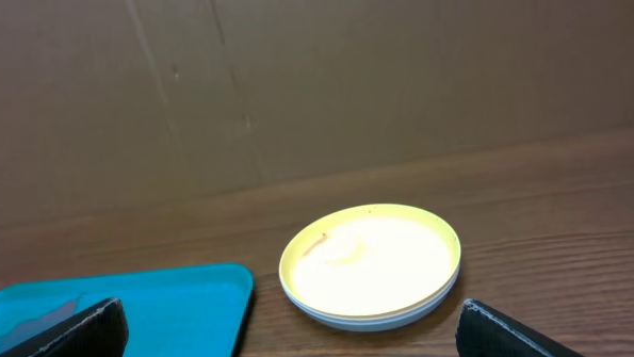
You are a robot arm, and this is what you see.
[request] What is the Euclidean distance from the gripper fingertips to the teal tray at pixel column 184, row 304?
[a] 0.583 meters
[b] 1.792 meters
[c] 0.332 meters
[d] 1.022 meters
[reply] c
